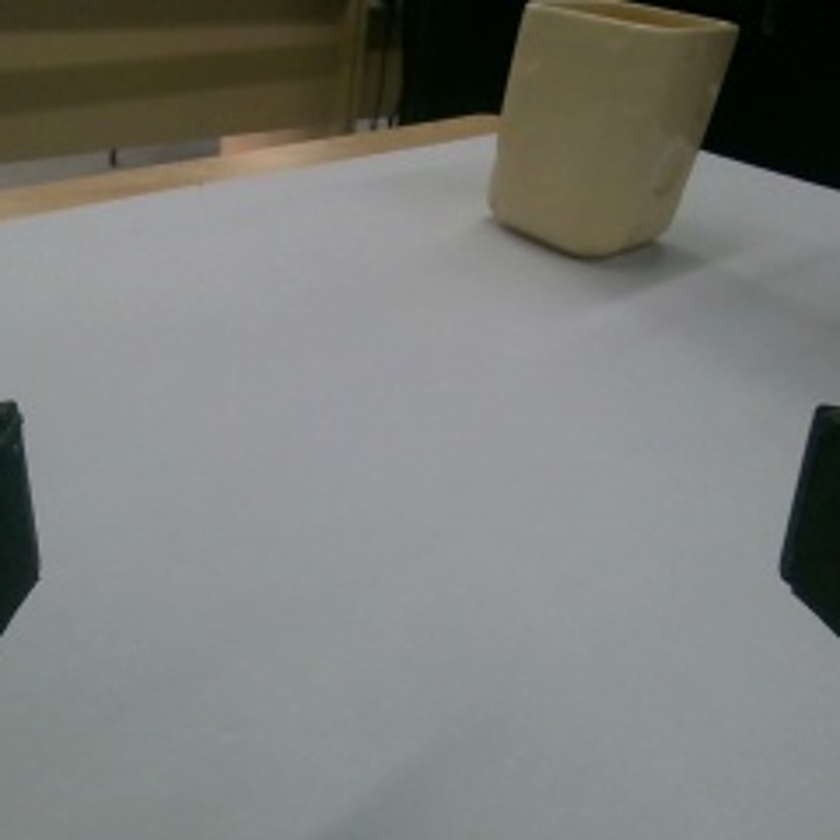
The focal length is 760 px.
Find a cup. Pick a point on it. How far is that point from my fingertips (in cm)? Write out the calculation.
Where the fingertips would meet: at (398, 463), depth: about 11.2 cm
Cup: at (621, 61), depth: about 33.4 cm
Ahead = object depth - fingertip depth = 33.4 - 11.2 = 22.2 cm
Right of the fingertips: about 12.0 cm
Down from the fingertips: about -16.5 cm
Distance = sqrt(ahead^2 + right^2 + down^2) = sqrt(22.2^2 + 12.0^2 + (-16.5)^2) = 30.2 cm
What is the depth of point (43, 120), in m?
1.467
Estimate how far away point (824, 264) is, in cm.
41.0
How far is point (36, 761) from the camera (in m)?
0.155
